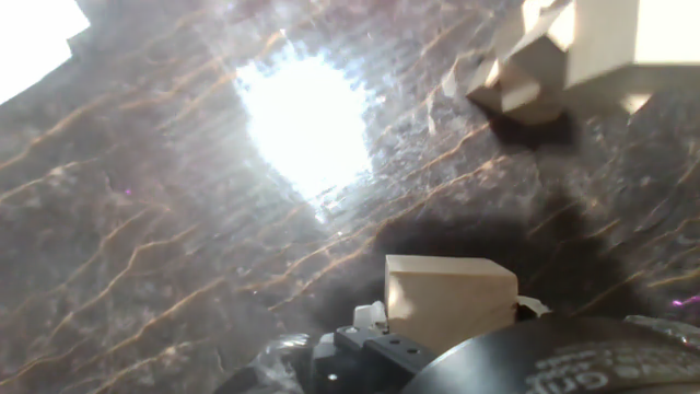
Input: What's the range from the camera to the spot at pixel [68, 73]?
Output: about 33.5 cm
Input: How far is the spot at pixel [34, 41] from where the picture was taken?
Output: about 33.2 cm
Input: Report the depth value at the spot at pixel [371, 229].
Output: about 35.0 cm
